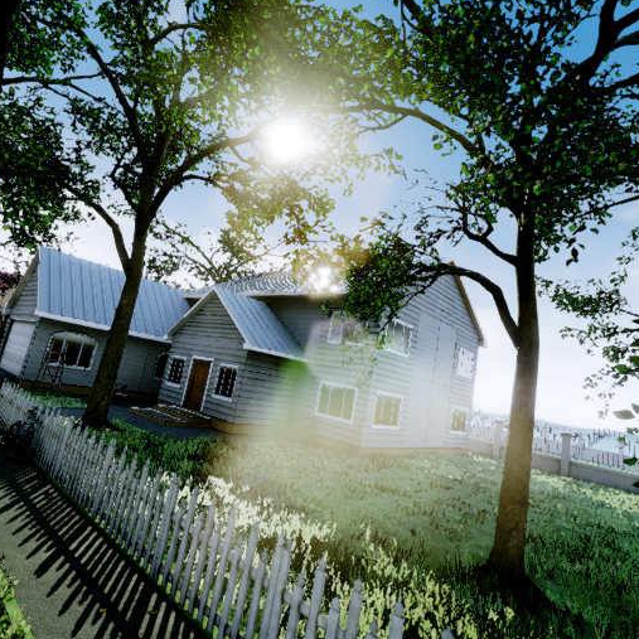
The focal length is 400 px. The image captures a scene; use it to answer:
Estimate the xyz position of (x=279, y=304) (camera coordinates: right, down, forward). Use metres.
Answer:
(-1.96, -0.74, 19.93)

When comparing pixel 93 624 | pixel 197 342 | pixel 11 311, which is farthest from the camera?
pixel 11 311

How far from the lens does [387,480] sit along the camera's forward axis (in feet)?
38.0

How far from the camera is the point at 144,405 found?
19.6 meters

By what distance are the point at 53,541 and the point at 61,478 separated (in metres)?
2.47

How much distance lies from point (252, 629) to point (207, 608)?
2.37 ft

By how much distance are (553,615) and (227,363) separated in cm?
1333

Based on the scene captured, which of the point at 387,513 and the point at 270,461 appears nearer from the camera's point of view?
the point at 387,513

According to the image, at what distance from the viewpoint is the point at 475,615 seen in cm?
486

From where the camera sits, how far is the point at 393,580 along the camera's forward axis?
5046mm

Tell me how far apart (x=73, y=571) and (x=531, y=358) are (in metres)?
6.94

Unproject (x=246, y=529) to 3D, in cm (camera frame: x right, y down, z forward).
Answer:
(-115, 335, 656)

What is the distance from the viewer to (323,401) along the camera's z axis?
16.7 m

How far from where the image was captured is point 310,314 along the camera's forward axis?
720 inches

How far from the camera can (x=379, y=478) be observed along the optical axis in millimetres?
11944

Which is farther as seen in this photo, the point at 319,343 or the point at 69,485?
the point at 319,343

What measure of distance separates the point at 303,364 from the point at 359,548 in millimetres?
11925

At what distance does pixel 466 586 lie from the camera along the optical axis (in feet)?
18.5

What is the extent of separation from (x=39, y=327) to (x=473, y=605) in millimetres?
19171

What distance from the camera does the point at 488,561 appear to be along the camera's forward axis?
20.4 ft

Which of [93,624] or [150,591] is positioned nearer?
[93,624]

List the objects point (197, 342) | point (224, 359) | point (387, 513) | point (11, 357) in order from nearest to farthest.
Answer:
point (387, 513)
point (224, 359)
point (197, 342)
point (11, 357)

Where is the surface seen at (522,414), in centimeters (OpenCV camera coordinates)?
(329, 153, 649)
